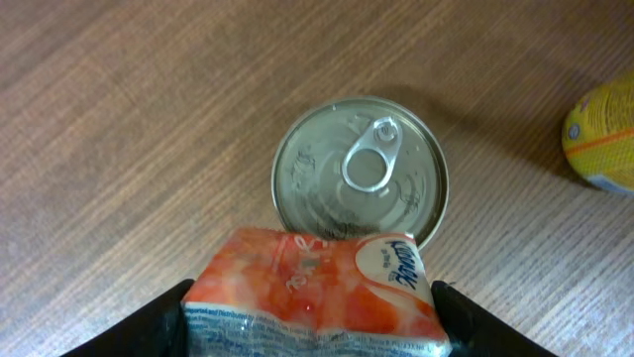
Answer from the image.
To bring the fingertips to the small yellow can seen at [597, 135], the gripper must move 12.8 cm to the right, 2.9 cm up and 6.8 cm forward.
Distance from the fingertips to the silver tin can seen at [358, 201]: 7.2 cm.
